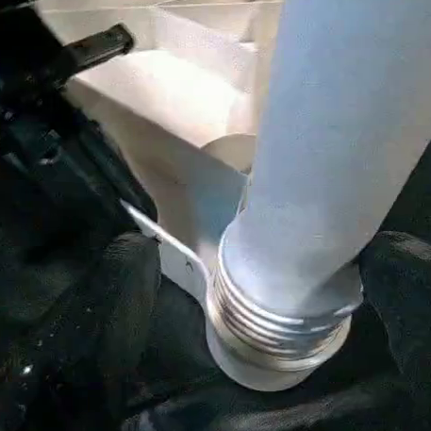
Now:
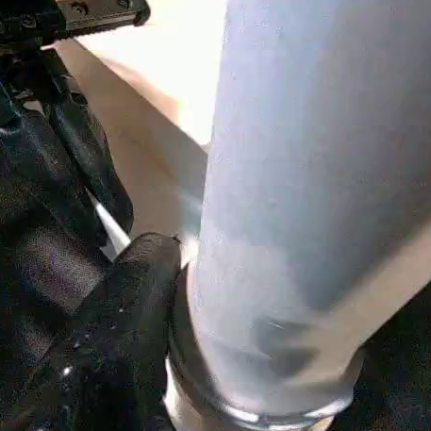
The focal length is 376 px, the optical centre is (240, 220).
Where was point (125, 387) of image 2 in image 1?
on the gripper
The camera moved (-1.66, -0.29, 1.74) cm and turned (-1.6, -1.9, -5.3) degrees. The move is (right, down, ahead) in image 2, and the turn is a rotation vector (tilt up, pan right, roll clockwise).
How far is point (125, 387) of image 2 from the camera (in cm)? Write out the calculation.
In image 1: it moves with the camera, so can't triangulate
Depth: about 6.2 cm
